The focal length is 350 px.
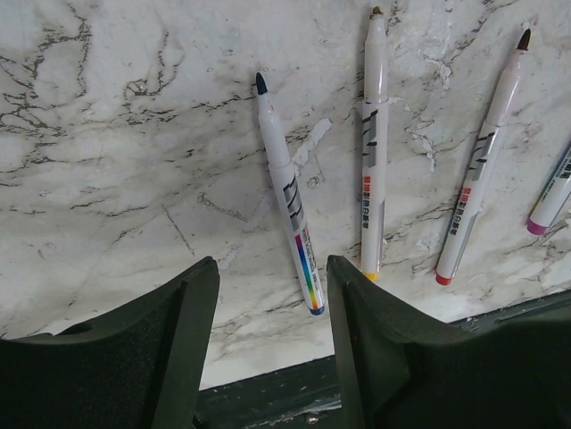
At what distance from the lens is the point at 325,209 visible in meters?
0.168

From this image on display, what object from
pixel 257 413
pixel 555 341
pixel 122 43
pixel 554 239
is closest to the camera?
pixel 555 341

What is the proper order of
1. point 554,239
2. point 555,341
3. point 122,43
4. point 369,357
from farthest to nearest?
point 554,239 > point 122,43 > point 369,357 > point 555,341

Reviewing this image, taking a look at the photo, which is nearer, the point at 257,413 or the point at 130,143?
the point at 130,143

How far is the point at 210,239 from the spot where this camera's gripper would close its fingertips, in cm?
3.5

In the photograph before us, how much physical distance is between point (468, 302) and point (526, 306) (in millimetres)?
58

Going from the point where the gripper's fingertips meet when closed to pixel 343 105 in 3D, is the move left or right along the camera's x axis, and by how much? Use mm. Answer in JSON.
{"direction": "right", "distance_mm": 29}

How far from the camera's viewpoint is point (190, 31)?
4.45 inches

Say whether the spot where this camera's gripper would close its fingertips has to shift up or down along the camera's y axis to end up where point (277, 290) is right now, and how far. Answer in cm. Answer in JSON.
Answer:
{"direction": "down", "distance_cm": 2.2}

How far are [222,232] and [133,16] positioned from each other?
0.091 meters

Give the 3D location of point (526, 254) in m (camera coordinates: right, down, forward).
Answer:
(0.151, 0.022, 0.220)

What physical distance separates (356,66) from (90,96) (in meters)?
0.095

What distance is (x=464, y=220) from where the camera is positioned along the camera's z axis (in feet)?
0.582

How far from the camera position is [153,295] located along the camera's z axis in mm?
98

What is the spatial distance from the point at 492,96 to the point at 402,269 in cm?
10.2

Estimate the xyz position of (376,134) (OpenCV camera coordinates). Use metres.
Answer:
(0.035, -0.033, 0.137)

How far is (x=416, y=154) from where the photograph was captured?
0.520 ft

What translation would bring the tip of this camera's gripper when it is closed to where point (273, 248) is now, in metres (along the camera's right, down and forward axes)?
(-0.001, -0.004, 0.027)

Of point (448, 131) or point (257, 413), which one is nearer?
point (448, 131)

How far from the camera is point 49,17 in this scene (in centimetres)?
10.4

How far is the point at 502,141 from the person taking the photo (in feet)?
0.537

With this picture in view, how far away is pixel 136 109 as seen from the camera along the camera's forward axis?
12.4 cm

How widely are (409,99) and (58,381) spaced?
0.143 metres

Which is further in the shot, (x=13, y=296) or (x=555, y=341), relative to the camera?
(x=13, y=296)

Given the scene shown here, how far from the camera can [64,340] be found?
6.1 cm

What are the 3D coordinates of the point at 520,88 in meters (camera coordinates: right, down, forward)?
(0.099, -0.056, 0.148)
